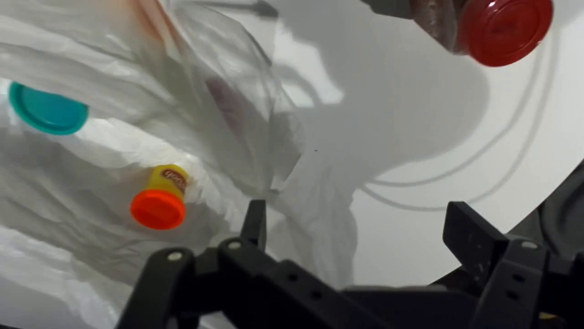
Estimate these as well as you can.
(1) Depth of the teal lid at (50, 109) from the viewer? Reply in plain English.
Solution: The teal lid at (50, 109) is at a depth of 0.257 m.
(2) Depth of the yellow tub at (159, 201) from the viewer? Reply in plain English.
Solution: The yellow tub at (159, 201) is at a depth of 0.323 m.
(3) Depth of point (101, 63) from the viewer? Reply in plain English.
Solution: Point (101, 63) is at a depth of 0.186 m.
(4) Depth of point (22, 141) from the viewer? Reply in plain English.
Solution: Point (22, 141) is at a depth of 0.327 m.
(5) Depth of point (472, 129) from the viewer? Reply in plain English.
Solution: Point (472, 129) is at a depth of 0.356 m.
